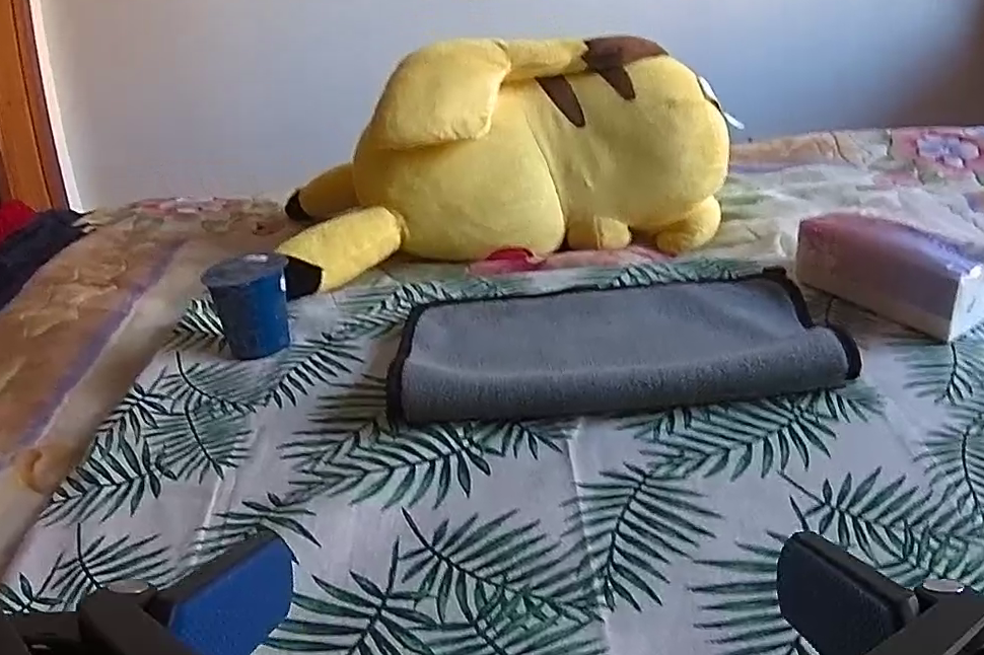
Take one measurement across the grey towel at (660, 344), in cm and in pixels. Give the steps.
Real span ~ 28.1 cm
Opposite edges: (389, 372), (831, 328)
Span in pixels = sqrt((831 - 389)**2 + (372 - 328)**2) = 444 px
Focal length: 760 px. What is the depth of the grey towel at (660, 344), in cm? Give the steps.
Depth = focal length * real span / span in pixels = 760 * 28.1 / 444 = 48.1 cm
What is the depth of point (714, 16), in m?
1.599
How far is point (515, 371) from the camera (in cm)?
46.2
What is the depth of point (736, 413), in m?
0.441
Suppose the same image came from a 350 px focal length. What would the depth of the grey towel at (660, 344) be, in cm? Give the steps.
Depth = focal length * real span / span in pixels = 350 * 28.1 / 444 = 22.2 cm
